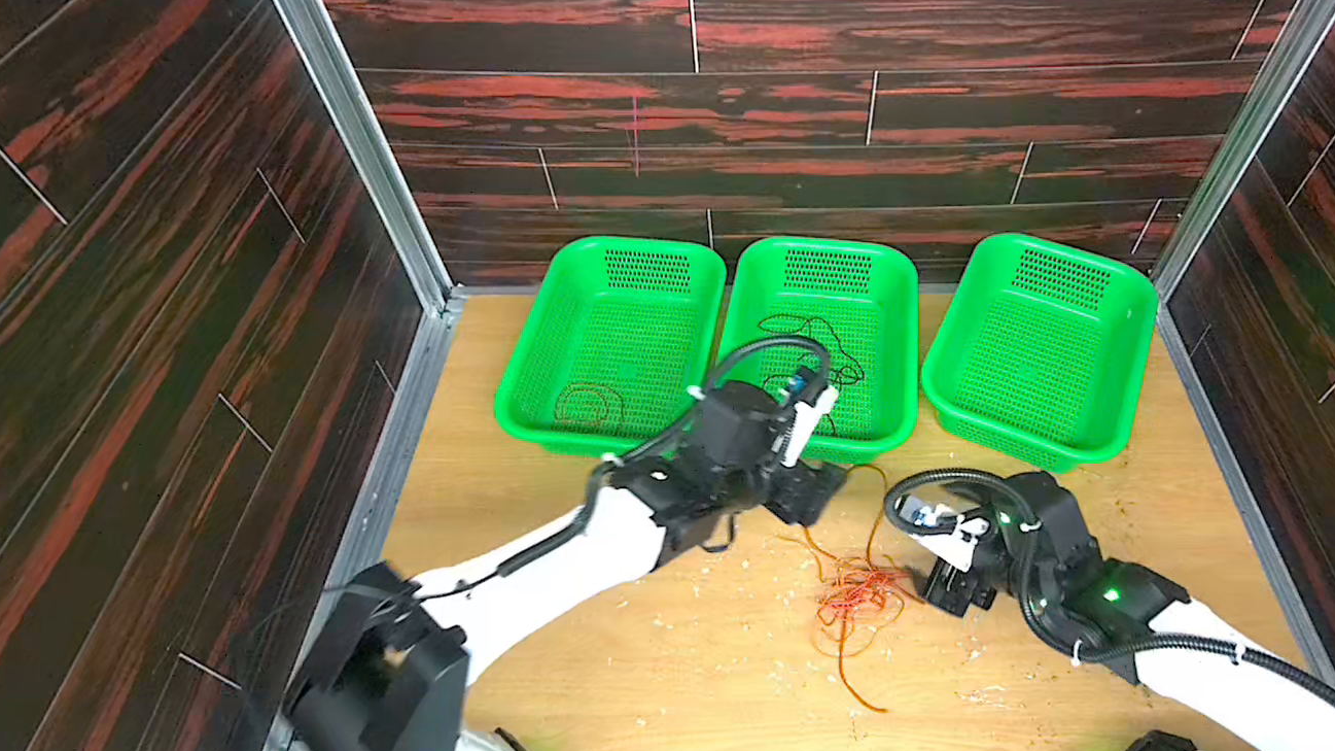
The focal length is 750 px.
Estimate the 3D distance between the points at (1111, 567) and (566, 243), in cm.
86.5
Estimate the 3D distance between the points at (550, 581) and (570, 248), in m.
0.735
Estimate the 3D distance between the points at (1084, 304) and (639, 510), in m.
0.858
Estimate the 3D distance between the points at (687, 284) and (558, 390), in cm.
26.1
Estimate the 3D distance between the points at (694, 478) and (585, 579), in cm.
14.7
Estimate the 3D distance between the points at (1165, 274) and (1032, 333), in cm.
25.3
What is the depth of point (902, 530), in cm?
66.7
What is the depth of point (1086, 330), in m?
1.161
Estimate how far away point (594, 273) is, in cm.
117.8
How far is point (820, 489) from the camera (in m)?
0.742
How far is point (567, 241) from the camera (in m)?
1.158
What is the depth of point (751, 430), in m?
0.641
